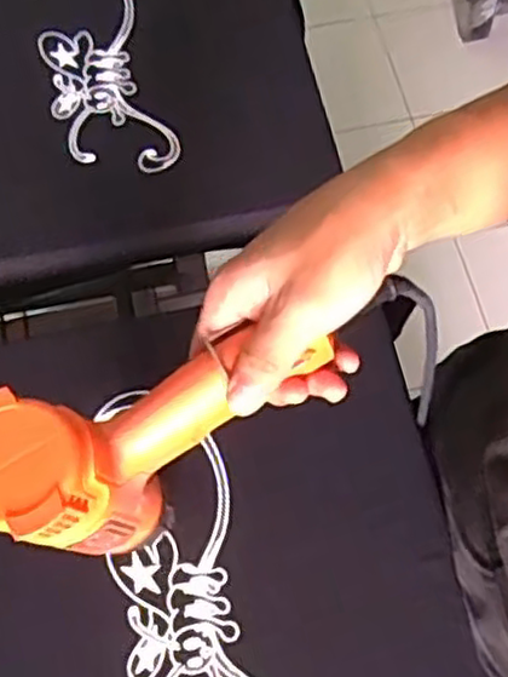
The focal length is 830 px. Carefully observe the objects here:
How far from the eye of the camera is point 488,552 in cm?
45.7

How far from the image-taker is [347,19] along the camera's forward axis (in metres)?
1.953

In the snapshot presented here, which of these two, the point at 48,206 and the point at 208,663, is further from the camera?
the point at 48,206

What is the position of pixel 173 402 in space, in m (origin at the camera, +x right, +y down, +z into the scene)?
(-0.039, 0.031, 0.402)

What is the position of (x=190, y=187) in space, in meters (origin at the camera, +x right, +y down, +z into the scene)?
(-0.054, -0.128, 0.712)

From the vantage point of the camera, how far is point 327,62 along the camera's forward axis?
76.04 inches

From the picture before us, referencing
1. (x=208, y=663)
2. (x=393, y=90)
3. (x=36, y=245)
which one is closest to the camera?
(x=208, y=663)

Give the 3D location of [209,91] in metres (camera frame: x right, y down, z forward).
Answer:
(-0.039, -0.220, 0.752)

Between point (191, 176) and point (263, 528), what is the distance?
1.036ft

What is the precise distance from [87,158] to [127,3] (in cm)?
17.8

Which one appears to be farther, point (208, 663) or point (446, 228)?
point (208, 663)

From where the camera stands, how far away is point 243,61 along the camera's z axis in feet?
2.443

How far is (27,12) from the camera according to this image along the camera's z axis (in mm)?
816

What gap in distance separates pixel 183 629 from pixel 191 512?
7.9 cm

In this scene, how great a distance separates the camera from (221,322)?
0.403 metres

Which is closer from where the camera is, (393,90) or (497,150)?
(497,150)

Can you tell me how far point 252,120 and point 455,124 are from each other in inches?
13.34

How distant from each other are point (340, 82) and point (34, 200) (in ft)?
4.472

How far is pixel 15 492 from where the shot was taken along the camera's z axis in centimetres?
36.2

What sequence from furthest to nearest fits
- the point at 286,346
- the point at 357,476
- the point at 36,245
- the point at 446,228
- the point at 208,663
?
the point at 36,245
the point at 357,476
the point at 208,663
the point at 446,228
the point at 286,346

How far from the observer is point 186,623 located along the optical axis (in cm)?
55.0

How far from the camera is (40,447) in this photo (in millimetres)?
369

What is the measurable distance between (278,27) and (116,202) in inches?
8.22
